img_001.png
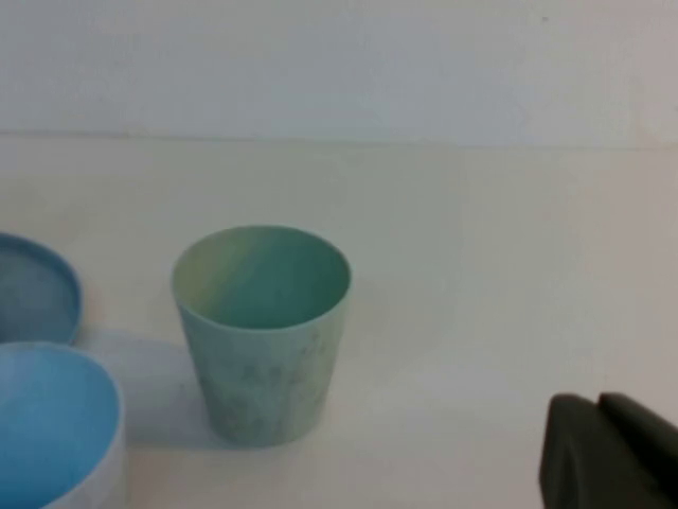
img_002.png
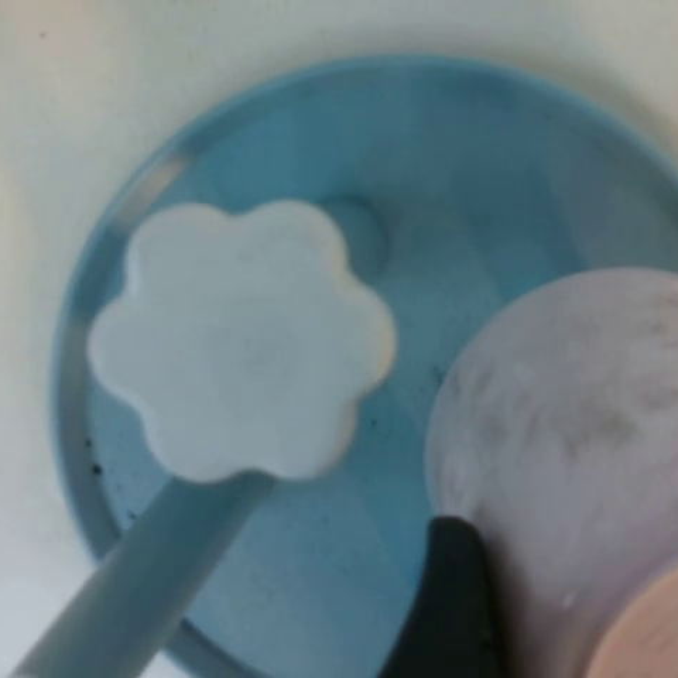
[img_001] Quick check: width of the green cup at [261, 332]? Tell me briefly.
2.7 in or so.
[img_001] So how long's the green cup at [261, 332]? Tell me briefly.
close to 4.2 in
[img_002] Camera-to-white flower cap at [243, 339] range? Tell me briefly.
Roughly 3.6 in from the viewpoint.
